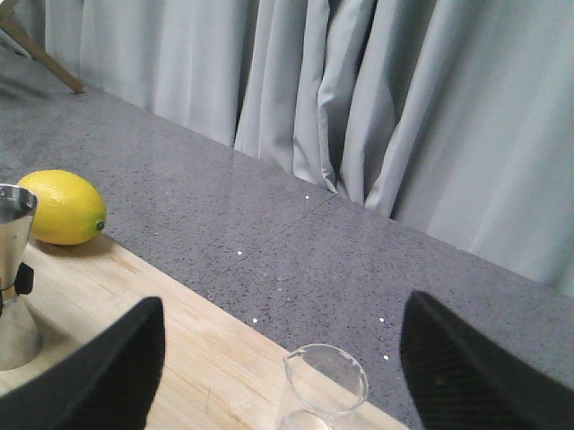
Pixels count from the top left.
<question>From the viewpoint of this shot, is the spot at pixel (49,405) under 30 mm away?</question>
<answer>no</answer>
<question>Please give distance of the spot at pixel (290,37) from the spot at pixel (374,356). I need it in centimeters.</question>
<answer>43.7 cm</answer>
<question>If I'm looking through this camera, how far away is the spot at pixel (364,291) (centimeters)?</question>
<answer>46.6 cm</answer>
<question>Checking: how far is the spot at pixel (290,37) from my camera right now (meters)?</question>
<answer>0.614 m</answer>
